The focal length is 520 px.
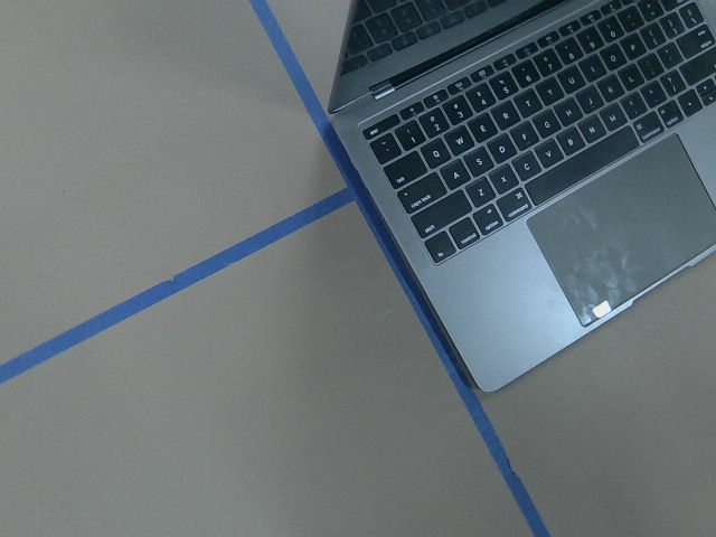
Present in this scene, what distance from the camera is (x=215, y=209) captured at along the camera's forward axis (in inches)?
12.94

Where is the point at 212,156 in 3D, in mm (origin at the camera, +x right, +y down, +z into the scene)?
(-93, -73, 330)

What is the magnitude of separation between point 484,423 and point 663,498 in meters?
0.146

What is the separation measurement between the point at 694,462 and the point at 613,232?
6.98 inches

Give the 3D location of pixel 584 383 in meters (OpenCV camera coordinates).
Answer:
(0.158, 0.078, 0.361)

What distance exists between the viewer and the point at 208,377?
323 millimetres

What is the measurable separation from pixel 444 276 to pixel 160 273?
0.181 meters

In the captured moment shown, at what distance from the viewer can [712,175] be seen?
379mm

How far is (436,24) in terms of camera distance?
0.307 metres

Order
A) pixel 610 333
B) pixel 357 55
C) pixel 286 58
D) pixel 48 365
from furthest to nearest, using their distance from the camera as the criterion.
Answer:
pixel 610 333 > pixel 286 58 > pixel 48 365 > pixel 357 55

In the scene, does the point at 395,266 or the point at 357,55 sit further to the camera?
the point at 395,266

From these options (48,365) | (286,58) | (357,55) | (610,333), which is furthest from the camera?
(610,333)

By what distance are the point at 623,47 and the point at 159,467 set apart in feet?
1.386

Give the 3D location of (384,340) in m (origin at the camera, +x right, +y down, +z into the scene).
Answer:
(0.017, 0.046, 0.341)

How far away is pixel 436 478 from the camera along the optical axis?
1.124 ft

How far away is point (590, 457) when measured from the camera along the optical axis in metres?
0.360

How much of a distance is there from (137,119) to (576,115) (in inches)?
11.55

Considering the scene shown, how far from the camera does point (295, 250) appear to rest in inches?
13.20

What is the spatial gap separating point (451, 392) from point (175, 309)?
186 millimetres

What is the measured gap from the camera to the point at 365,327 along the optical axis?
1.115 feet

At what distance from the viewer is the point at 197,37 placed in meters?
0.332

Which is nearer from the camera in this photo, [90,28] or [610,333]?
[90,28]

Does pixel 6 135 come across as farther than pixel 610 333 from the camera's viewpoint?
No
